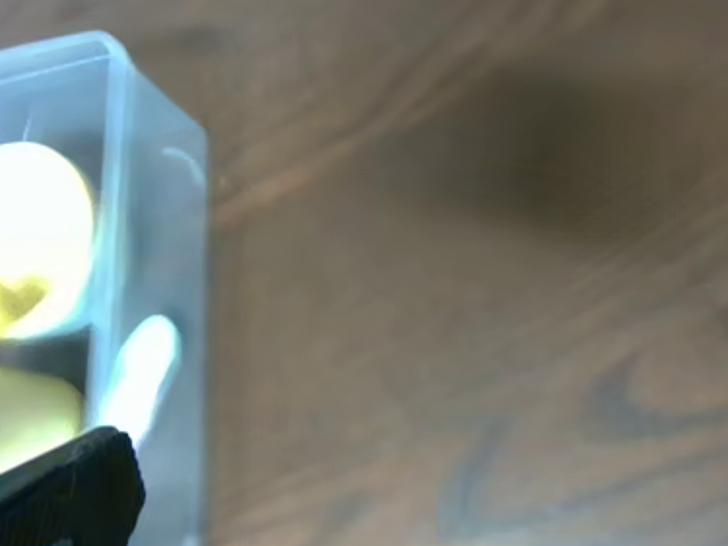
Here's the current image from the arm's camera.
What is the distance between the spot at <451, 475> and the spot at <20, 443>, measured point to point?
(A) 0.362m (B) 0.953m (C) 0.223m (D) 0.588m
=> C
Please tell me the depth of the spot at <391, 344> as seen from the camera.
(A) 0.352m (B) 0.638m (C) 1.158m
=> A
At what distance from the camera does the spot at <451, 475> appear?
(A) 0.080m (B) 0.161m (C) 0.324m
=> C
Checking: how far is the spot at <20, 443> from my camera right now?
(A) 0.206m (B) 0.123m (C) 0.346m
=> C
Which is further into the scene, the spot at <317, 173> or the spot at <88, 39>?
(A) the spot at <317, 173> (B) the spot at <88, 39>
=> A
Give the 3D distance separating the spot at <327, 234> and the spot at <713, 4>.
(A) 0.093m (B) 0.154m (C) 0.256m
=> C
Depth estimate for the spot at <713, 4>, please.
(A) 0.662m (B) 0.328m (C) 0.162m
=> B
